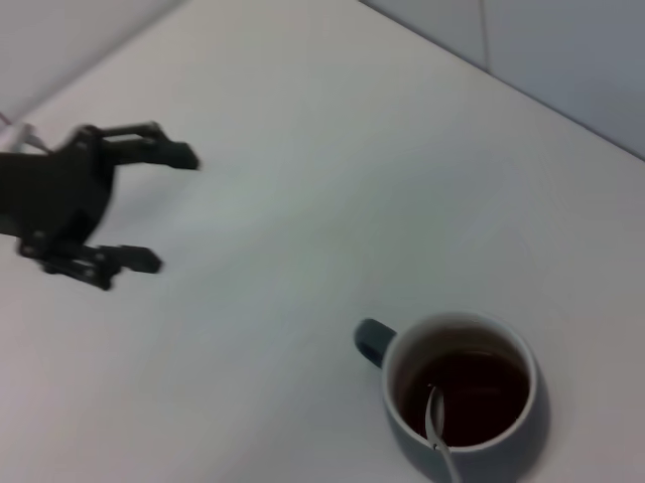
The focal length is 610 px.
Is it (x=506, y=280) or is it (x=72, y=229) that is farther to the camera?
(x=506, y=280)

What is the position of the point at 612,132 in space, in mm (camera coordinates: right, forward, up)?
(211, 460, 83)

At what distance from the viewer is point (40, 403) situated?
19.44 inches

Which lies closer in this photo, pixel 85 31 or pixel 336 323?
pixel 336 323

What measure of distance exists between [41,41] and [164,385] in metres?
0.459

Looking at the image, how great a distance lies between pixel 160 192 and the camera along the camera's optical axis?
585 millimetres

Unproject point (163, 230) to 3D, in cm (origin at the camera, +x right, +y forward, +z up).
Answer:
(-15.1, 55.7, 1.1)

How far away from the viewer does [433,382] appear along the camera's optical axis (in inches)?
15.51

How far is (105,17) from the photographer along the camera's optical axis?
724 millimetres

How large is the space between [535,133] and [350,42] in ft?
0.739

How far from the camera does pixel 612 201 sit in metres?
0.442

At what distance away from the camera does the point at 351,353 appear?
17.23 inches

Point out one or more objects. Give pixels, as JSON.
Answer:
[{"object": "spoon", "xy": [435, 415]}]

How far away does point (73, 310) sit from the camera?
53.7 centimetres

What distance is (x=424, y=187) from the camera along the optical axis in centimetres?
49.7

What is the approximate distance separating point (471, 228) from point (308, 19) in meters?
0.331

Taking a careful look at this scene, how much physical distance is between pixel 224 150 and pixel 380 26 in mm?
203
